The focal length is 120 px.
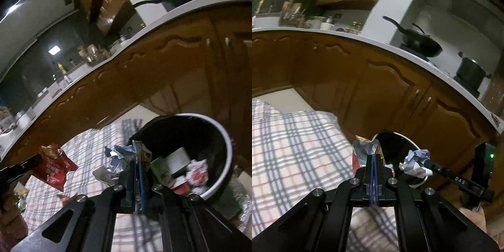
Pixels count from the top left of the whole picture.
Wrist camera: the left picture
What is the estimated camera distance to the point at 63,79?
66.26 inches

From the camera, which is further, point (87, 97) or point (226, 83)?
point (87, 97)

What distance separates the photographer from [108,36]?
1.735 m

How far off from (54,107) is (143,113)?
1.176m

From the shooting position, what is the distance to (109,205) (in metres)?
0.060

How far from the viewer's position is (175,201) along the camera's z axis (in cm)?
5.9

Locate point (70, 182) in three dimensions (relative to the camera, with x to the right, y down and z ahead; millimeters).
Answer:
(-180, 176, 319)

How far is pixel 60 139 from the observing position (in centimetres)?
152.8

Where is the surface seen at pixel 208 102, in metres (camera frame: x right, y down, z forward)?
(0.368, -0.111, 0.438)

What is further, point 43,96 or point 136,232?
point 43,96

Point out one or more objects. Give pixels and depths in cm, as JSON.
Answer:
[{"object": "white trash bin", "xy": [228, 147], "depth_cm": 13.2}, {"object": "crumpled blue-and-white wrapper", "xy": [116, 162], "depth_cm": 13.6}]

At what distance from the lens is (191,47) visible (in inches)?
12.88

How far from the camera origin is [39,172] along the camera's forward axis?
6.09 inches

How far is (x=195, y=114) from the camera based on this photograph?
0.226 meters

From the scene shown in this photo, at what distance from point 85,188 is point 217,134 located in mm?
329

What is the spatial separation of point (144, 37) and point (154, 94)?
519 millimetres

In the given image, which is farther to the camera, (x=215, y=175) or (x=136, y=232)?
(x=215, y=175)

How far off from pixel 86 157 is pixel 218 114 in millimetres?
568
